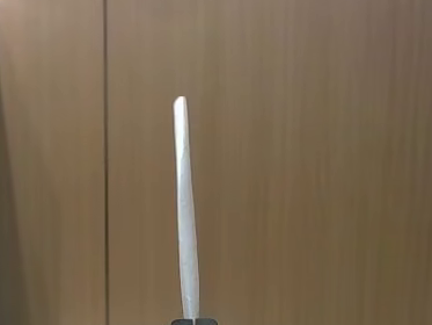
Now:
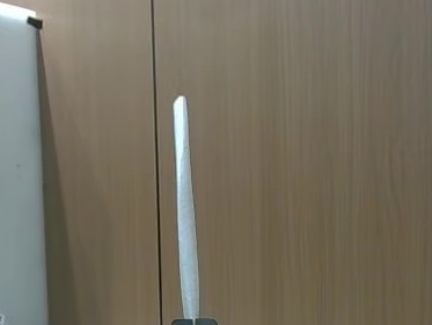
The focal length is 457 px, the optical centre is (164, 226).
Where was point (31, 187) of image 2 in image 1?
out of view
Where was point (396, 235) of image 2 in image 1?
[320, 229]
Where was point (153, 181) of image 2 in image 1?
[102, 172]
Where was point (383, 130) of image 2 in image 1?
[312, 133]
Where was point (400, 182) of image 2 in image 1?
[325, 182]
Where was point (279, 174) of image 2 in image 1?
[220, 170]
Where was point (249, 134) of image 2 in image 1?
[193, 130]
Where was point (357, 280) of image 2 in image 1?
[286, 270]
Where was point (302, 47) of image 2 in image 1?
[243, 50]
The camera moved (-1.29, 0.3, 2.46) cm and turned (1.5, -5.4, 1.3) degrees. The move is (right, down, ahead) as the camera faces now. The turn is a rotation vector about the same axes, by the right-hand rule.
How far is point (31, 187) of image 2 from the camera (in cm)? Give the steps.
In image 1: out of view, so can't triangulate
Depth by eye ≈ 90.0 cm
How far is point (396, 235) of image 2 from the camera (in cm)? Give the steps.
In image 1: (320, 229)
Lens distortion: small
With the camera's turn undone = (320, 229) rotated by (-1.5, 5.4, -1.3) degrees = (370, 237)
Shift in x = 370 − 396 = -26 px
Pixels from centre = 370 − 164 = 206 px
Depth = (focal length × move right − pixels from centre × move ahead) / shift = (457 × (-1.29) − 206 × 2.46) / (-26) = (-589.53 − 506.76) / (-26) = -1096.29 / (-26) = 42.2 cm
